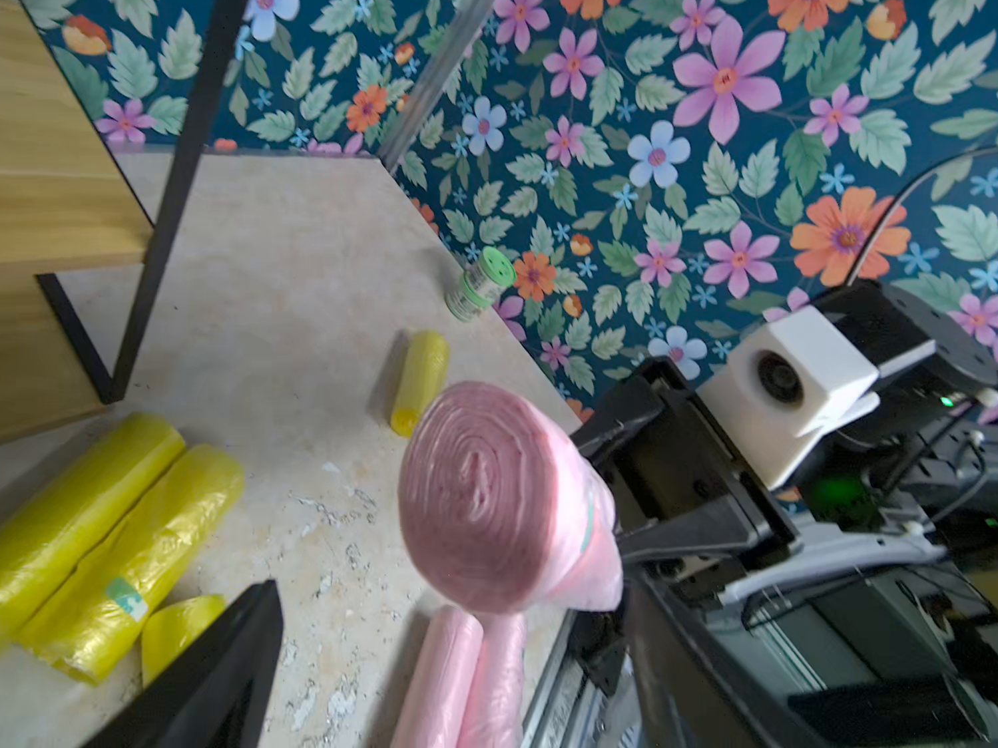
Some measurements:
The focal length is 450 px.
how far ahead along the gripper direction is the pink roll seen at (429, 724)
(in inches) 4.8
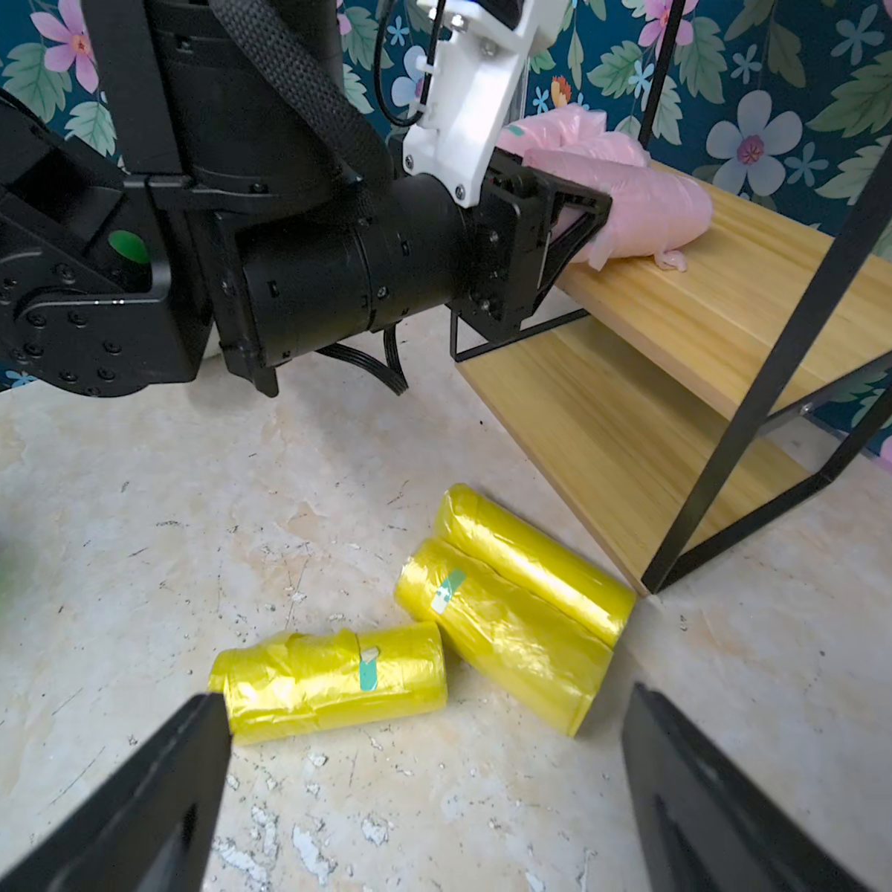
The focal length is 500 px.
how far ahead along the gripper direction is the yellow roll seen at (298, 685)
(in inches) 5.2
